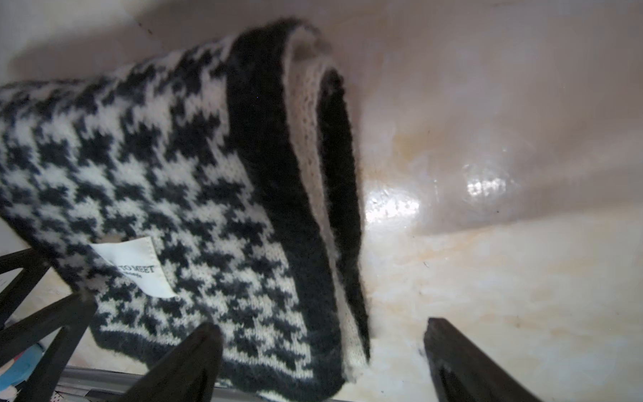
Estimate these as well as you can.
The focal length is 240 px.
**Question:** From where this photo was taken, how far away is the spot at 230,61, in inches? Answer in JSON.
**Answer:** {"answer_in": 3.1}

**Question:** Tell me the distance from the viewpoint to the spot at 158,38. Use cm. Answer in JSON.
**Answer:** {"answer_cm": 11.9}

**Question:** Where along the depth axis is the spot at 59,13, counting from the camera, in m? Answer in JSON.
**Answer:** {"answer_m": 0.128}

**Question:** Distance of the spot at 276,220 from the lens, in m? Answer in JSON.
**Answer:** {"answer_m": 0.096}

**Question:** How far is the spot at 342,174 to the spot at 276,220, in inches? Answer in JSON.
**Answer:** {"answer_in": 1.3}

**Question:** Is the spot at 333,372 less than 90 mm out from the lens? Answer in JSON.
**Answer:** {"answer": false}

